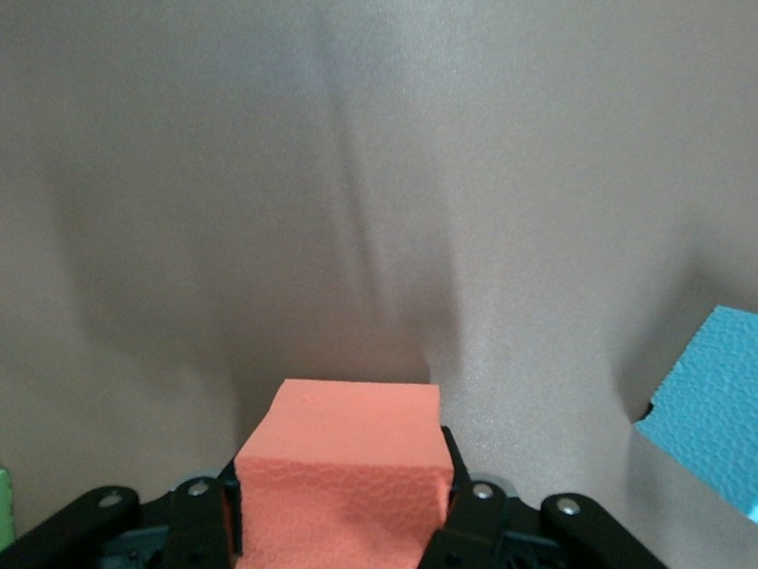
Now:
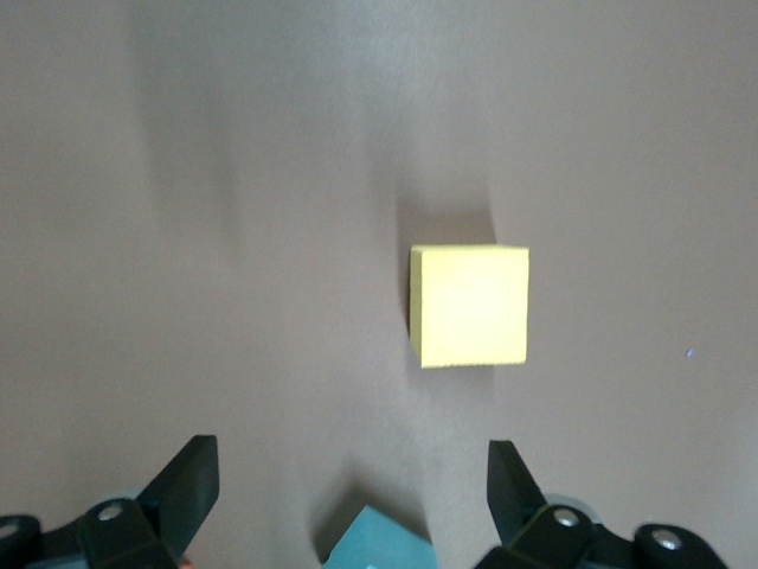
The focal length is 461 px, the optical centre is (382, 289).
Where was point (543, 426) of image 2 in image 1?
out of view
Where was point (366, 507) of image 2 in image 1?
[719, 307]
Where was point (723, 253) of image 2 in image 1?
out of view
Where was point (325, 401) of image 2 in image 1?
[645, 103]
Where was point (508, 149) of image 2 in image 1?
out of view
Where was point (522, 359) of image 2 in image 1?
out of view
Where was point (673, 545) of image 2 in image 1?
on the gripper
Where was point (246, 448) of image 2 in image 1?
[503, 204]
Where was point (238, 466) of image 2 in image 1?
[489, 240]
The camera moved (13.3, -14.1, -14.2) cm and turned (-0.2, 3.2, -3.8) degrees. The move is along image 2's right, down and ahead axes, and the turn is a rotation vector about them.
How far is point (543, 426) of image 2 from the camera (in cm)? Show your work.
Match in image 1: out of view, so can't triangulate
Depth ≈ 32.9 cm
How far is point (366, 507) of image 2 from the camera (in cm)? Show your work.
Match in image 1: (719, 307)
Lens distortion: small
Corrected for the turn = (719, 307) rotated by (0.2, -3.2, 3.8) degrees = (679, 325)
Shift in x = 679 − 366 = 313 px
Pixels from centre = 679 − 382 = 297 px
Depth = (focal length × move right − pixels from centre × move ahead) ÷ shift = (461 × 13.3 − 297 × (-14.2)) ÷ 313 = (6131.3 − (-4217.4)) ÷ 313 = 10348.7 ÷ 313 = 33.1 cm
